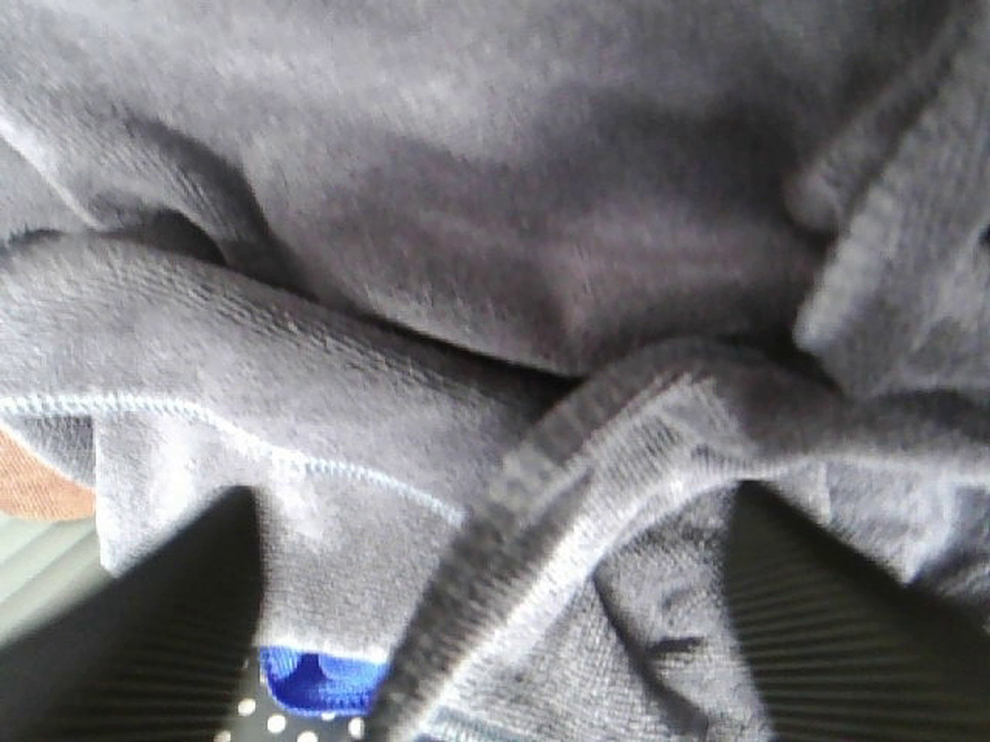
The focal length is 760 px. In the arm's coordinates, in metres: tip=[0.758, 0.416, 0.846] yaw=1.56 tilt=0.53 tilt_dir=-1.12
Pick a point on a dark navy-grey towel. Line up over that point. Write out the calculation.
Dark navy-grey towel: at (511, 232)
Where the gripper would land: (585, 396)
Error right in the image ≈ -0.020 m
Error up in the image ≈ 0.029 m
Image right, in the arm's axes = (cos(yaw), sin(yaw)) = (cos(1.56), sin(1.56)) = (0.011, 1.000)
Image up, in the arm's axes = (-sin(yaw), cos(yaw)) = (-1.000, 0.011)
Move = error right × image right + error up × image up = -0.020 × (0.011, 1.000) + 0.029 × (-1.000, 0.011) = (-0.029, -0.020) m
Target = tip + move = (0.758, 0.416) + (-0.029, -0.020) = (0.729, 0.396) m
Length of the move = √((-0.029)² + (-0.020)²) = 0.035 m
Lined up before the move (within 0.02 m)? 0.035 ≥ 0.02, so no
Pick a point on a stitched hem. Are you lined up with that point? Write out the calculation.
Stitched hem: at (573, 481)
Where the gripper would land: (585, 396)
Error right in the image ≈ 0.011 m
Error up in the image ≈ 0.016 m (measured in the arm's xy plane; from this camera angle, the point appears below the landing spot)
Image right, in the arm's axes = (cos(yaw), sin(yaw)) = (cos(1.56), sin(1.56)) = (0.011, 1.000)
Image up, in the arm's axes = (-sin(yaw), cos(yaw)) = (-1.000, 0.011)
Move = error right × image right + error up × image up = 0.011 × (0.011, 1.000) + 0.016 × (-1.000, 0.011) = (-0.016, 0.011) m
Target = tip + move = (0.758, 0.416) + (-0.016, 0.011) = (0.742, 0.427) m
Length of the move = √((-0.016)² + 0.011²) = 0.019 m
Lined up (within 0.02 m)? 0.019 < 0.02, so yes
